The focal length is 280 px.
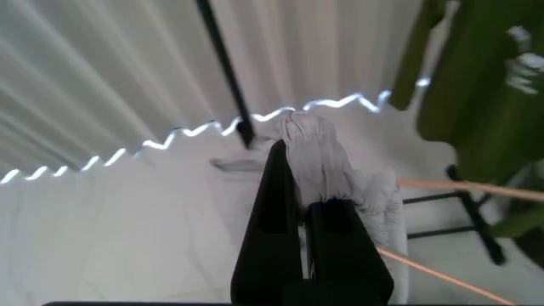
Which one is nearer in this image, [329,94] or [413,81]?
[413,81]

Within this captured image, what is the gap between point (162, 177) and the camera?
58.69 inches

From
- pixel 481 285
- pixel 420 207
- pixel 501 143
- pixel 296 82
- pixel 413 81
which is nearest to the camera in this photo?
pixel 501 143

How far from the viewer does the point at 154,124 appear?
1516 millimetres

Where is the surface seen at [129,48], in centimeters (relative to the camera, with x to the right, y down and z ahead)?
(-58.5, -44.3, 113.3)

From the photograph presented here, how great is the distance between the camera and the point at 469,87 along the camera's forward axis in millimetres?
584

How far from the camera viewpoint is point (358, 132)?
4.616 ft

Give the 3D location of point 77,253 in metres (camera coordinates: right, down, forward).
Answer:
(-0.940, 0.483, 1.327)

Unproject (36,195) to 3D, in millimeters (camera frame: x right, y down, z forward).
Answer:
(-1358, 233, 1580)

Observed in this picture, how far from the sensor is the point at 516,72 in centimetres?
49.1

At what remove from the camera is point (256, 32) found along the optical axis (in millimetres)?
1154

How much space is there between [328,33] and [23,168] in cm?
187.6

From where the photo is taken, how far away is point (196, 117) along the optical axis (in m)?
1.536

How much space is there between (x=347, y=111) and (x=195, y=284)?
1.122 m

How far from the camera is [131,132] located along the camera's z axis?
1517 millimetres

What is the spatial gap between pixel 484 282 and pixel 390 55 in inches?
38.07

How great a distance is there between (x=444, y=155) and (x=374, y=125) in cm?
34.3

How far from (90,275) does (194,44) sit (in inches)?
45.21

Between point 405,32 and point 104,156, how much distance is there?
1.684m

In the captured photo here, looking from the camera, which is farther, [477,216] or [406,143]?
[406,143]

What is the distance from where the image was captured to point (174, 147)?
5.203 ft

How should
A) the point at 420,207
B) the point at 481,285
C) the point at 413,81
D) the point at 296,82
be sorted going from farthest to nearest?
the point at 296,82 > the point at 420,207 > the point at 481,285 > the point at 413,81

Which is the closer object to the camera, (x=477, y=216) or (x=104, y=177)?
(x=477, y=216)
